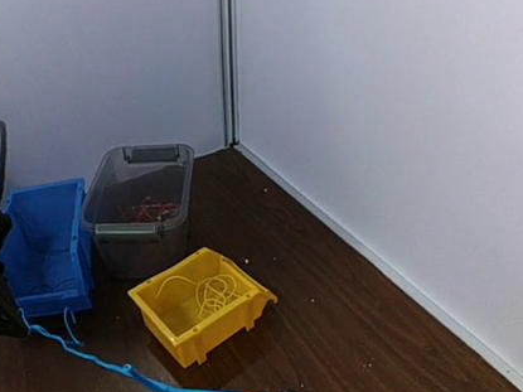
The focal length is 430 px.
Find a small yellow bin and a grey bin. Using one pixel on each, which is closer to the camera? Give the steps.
Small yellow bin: pixel (203, 299), depth ~ 63.6 cm
Grey bin: pixel (135, 209), depth ~ 82.0 cm
Depths: 63.6 < 82.0
Closer: small yellow bin
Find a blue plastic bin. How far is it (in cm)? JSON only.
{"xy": [49, 274], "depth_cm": 67.3}
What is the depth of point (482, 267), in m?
0.553
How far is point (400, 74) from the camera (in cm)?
58.6
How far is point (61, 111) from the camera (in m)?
0.825
